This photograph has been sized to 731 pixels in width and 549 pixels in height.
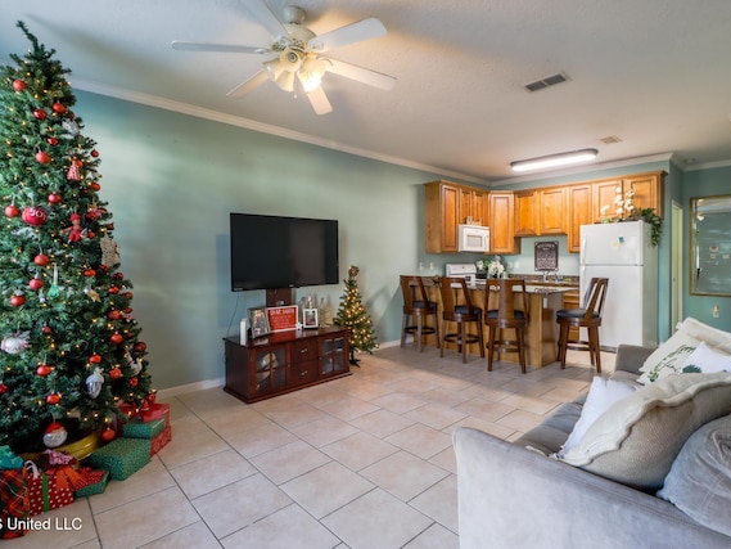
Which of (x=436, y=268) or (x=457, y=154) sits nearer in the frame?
(x=457, y=154)

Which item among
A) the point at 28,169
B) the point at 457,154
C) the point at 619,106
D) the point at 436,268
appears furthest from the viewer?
the point at 436,268

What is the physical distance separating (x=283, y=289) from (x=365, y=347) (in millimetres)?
1219

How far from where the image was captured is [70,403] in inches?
89.6

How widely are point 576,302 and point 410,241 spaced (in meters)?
2.61

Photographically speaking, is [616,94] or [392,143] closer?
[616,94]

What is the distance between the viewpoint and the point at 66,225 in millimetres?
2372

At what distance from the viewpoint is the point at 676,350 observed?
2.15 meters

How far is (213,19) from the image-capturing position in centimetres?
237

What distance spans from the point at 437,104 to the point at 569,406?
2.78 metres

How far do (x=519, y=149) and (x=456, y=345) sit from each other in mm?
2731

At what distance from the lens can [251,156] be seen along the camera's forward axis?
408cm

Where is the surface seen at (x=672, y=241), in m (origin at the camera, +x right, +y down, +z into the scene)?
(4.43, -0.48, 5.37)

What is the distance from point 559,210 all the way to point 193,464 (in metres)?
5.87

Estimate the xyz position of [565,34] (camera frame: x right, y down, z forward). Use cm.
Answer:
(129, -155, 242)

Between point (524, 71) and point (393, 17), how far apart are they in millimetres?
1213

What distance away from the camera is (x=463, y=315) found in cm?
456

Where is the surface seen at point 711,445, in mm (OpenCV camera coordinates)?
(798, 394, 855)

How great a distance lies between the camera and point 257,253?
3.83 m

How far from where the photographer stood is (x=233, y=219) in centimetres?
365

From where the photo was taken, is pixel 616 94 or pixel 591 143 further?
pixel 591 143

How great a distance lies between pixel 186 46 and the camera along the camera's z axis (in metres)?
2.18

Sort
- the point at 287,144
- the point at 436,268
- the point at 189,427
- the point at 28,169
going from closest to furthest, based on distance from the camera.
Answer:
the point at 28,169 < the point at 189,427 < the point at 287,144 < the point at 436,268
